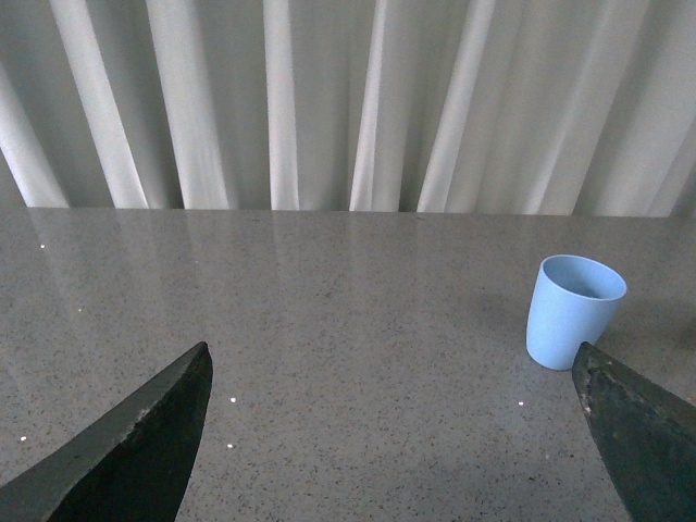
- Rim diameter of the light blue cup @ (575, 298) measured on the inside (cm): 7.0 cm
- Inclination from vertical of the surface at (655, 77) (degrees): 8°
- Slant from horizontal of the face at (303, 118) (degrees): 85°
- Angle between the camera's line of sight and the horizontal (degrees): 31°
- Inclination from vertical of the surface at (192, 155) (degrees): 7°
